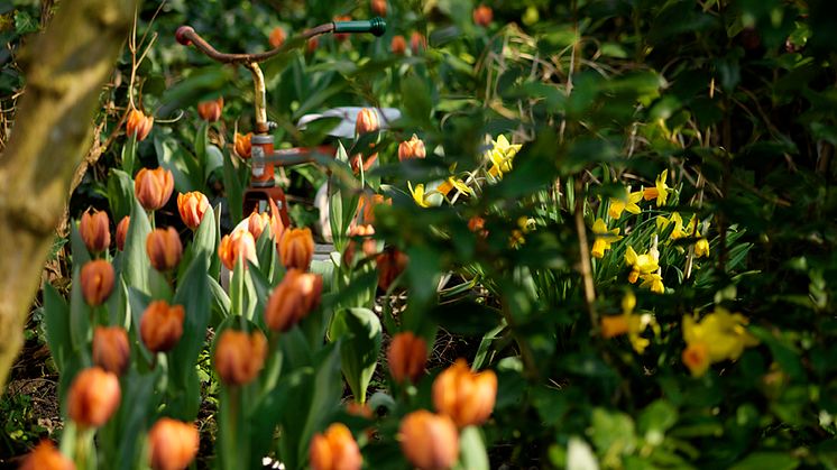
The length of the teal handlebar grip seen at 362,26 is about seven centimetres.
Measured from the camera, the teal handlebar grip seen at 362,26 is two hundred eight centimetres away.
